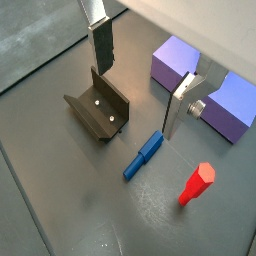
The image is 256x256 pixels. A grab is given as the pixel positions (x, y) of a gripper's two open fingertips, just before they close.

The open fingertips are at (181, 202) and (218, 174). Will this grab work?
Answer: Yes

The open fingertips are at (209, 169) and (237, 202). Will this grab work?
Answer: No

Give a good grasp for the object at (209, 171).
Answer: [[185, 167], [210, 199]]

